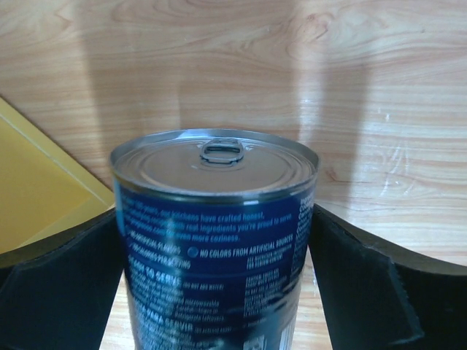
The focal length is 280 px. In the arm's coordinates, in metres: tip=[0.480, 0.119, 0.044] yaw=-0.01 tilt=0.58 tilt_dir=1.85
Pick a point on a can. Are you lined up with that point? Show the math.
Can: at (214, 202)
Where the gripper would land: (219, 210)
Offset right in the picture ≈ 0.013 m
Offset up in the picture ≈ 0.031 m
Picture right, in the arm's axes = (cos(yaw), sin(yaw)) = (cos(-0.01), sin(-0.01)) = (1.000, -0.010)
Picture up, in the arm's axes = (-sin(yaw), cos(yaw)) = (0.010, 1.000)
Move = offset right * picture right + offset up * picture up = 0.013 * (1.000, -0.010) + 0.031 * (0.010, 1.000) = (0.013, 0.031) m
Target = tip + move = (0.480, 0.119) + (0.013, 0.031) = (0.493, 0.150) m
Length of the move = sqrt(0.013^2 + 0.031^2) = 0.034 m
Lined up (within 0.02 m)? 0.034 >= 0.02, so no
